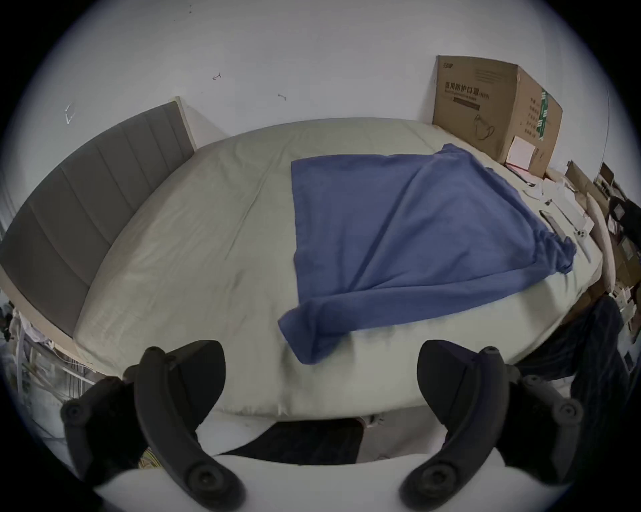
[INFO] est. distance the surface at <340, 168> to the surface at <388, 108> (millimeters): 888
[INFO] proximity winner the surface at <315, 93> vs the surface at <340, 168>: surface at <340, 168>
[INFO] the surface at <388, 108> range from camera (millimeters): 853
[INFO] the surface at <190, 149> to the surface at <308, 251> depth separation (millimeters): 544
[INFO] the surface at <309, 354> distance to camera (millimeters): 164
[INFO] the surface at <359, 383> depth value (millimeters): 148
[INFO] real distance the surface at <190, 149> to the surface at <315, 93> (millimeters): 767
